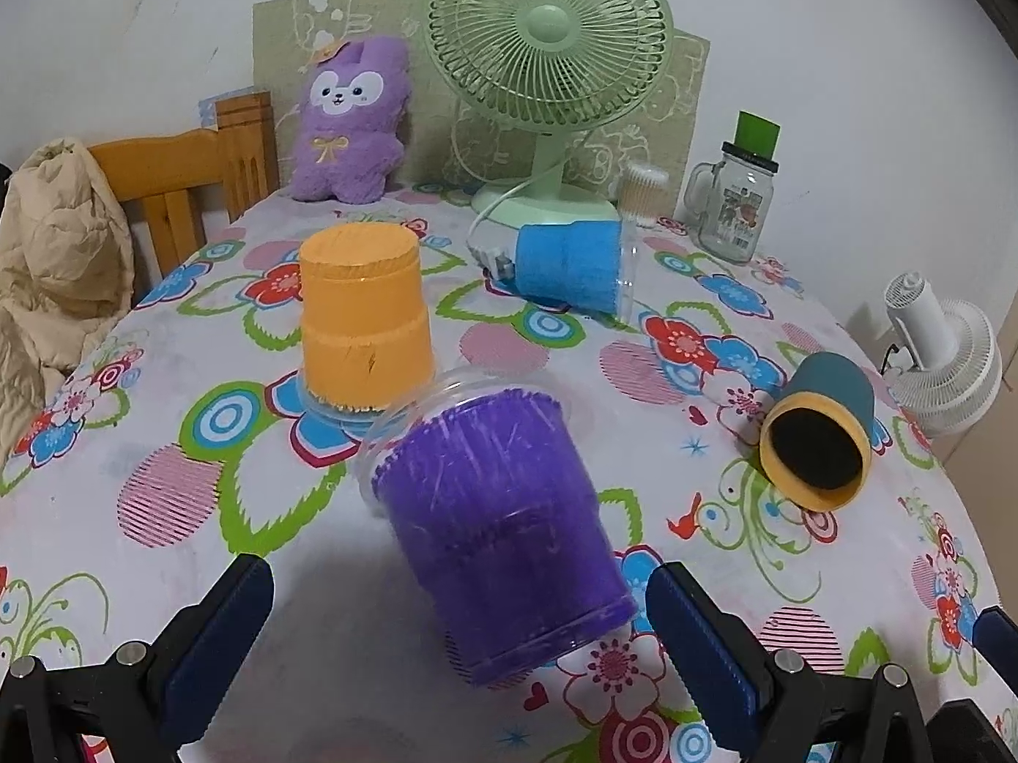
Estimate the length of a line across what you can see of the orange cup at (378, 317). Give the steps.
Actual size ≈ 5.9 cm
Endpoints: (300, 328), (427, 311)
Apparent size = √((427 - 300)² + (328 - 311)²) = 128 px
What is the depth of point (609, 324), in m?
0.297
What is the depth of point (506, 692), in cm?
13.0
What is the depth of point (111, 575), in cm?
14.2
